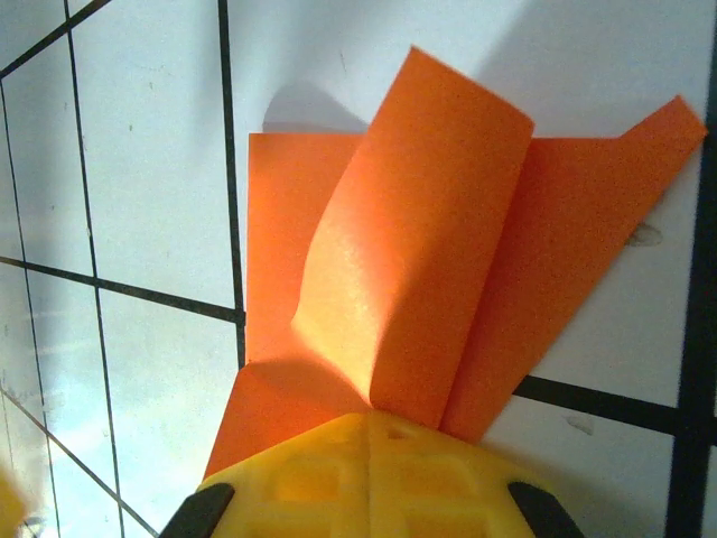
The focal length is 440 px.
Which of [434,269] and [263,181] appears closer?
[434,269]

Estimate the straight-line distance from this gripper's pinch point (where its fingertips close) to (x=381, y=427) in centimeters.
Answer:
1.4

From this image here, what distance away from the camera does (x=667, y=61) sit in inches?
2.19

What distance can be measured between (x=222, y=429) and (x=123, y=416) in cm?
8.7

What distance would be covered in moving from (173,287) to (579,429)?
121mm

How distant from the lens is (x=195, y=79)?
120 mm

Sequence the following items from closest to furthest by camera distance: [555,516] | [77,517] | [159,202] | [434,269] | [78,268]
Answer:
[555,516]
[434,269]
[159,202]
[78,268]
[77,517]

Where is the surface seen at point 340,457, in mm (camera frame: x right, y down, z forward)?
(-3, 30, 71)

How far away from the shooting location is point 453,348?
0.254 feet

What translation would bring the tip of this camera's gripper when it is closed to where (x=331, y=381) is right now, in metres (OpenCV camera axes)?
(-0.008, -0.010, 0.005)

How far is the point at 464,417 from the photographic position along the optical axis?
79mm

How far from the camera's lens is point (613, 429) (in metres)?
0.065

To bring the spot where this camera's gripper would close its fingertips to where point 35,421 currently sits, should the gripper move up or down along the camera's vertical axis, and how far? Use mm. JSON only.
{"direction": "down", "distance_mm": 59}

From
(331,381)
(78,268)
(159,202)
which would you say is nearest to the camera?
(331,381)

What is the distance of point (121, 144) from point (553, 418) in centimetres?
15.6

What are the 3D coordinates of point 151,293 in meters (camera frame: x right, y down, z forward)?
(-0.071, 0.007, 0.152)

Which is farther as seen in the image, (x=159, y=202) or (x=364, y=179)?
(x=159, y=202)

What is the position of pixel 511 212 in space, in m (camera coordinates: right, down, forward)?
(0.024, -0.010, 0.070)

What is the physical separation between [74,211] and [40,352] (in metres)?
0.109

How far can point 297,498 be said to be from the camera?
0.072 m

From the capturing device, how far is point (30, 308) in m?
0.249

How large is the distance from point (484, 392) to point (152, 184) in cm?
12.0

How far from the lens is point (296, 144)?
0.315ft

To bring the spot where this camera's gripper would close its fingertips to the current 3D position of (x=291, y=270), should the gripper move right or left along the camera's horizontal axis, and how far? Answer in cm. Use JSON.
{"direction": "left", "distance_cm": 1.7}

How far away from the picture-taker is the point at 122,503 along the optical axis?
7.77 inches

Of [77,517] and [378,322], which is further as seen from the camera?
[77,517]

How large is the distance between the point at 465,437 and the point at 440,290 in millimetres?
27
